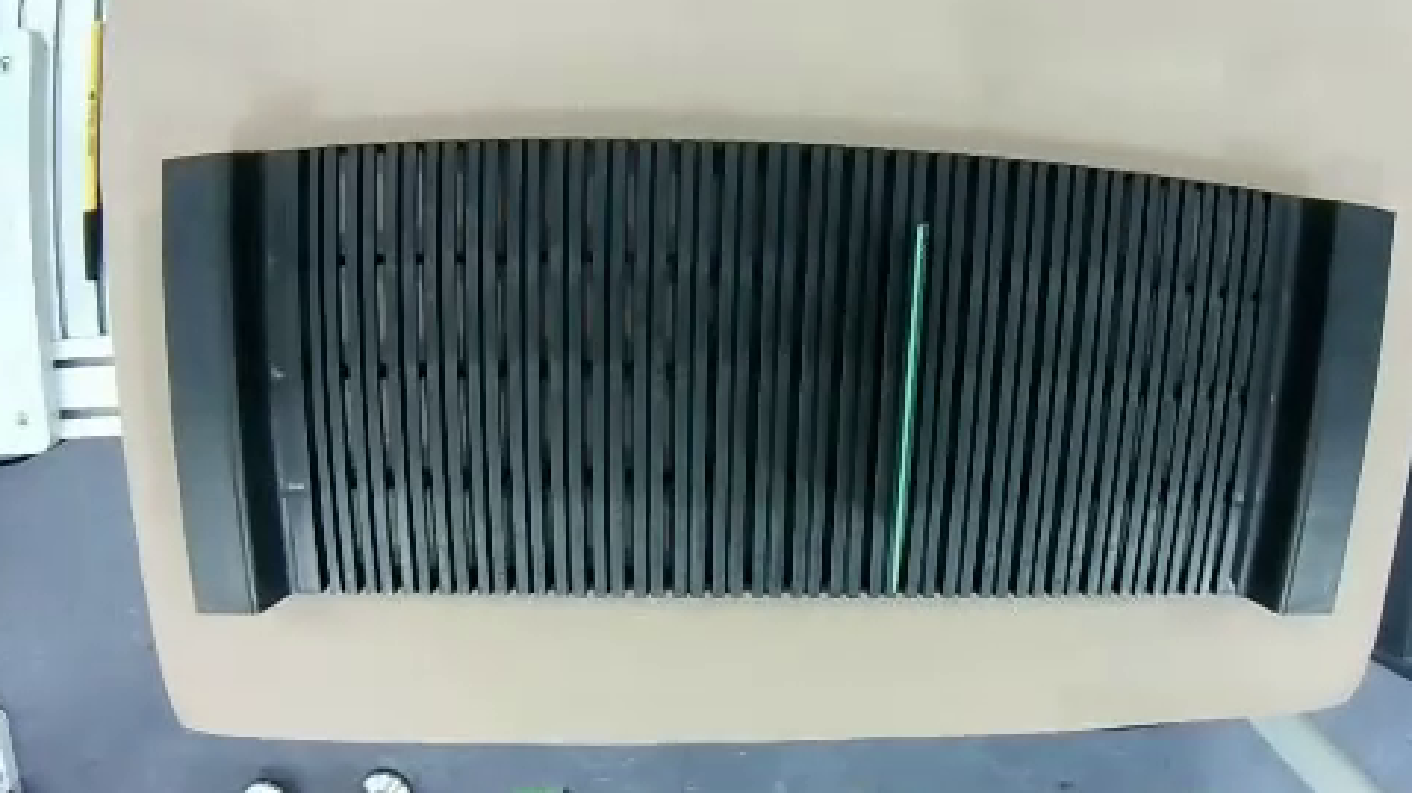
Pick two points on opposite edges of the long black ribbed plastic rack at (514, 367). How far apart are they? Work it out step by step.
Physical span ≈ 17.7 cm
Edge pixels: (778, 145), (778, 594)
Apparent span = 594 - 145 = 449 px
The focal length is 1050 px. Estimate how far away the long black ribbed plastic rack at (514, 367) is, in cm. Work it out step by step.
Distance = focal length × physical span / apparent span = 1050 × 17.7 / 449 = 41.4 cm
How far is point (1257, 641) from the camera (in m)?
0.495
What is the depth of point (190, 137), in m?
0.352
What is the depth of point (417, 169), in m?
0.357
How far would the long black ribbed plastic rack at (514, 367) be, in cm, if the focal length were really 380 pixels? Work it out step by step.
Distance = focal length × physical span / apparent span = 380 × 17.7 / 449 = 15.0 cm
